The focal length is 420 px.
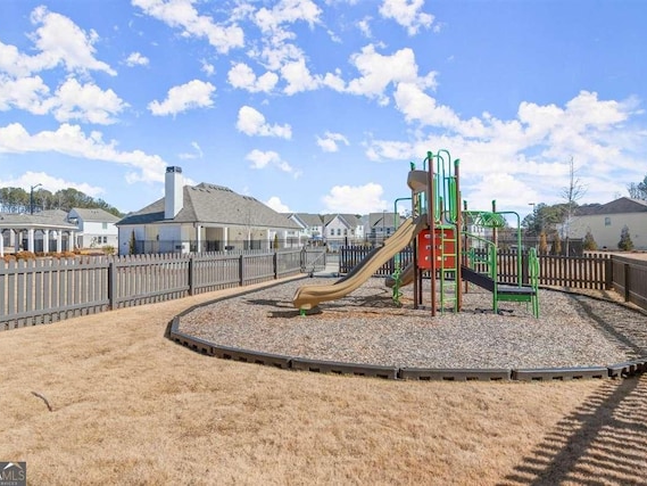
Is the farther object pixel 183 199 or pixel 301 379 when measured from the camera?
pixel 183 199

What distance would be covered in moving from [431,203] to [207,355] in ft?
18.2

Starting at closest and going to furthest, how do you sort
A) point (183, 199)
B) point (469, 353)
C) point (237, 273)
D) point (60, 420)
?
point (60, 420) < point (469, 353) < point (237, 273) < point (183, 199)

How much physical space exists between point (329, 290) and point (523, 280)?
9.21m

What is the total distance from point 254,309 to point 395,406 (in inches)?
241

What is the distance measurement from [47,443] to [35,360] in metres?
3.00

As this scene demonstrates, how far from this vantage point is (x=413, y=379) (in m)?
5.00

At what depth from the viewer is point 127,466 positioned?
10.1ft

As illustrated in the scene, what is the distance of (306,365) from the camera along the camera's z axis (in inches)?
212

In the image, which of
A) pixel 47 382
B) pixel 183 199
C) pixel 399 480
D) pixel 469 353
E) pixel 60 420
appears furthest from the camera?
pixel 183 199

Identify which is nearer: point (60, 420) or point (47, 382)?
point (60, 420)

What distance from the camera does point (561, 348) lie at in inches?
244

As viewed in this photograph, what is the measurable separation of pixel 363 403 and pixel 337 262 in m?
25.4

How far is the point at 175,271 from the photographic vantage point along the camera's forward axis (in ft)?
40.8

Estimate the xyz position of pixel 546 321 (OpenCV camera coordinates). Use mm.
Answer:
(4384, 1547, 8325)

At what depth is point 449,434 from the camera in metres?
3.56

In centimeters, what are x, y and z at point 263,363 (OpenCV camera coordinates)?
(-82, 164, 569)

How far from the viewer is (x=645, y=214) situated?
170 feet

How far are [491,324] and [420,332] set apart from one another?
5.38 ft

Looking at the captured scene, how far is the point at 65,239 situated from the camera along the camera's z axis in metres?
49.4

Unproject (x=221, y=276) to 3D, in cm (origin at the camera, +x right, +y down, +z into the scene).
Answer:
(-355, 115, 1449)

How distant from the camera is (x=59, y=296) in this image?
8.87 meters

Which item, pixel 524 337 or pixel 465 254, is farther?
pixel 465 254
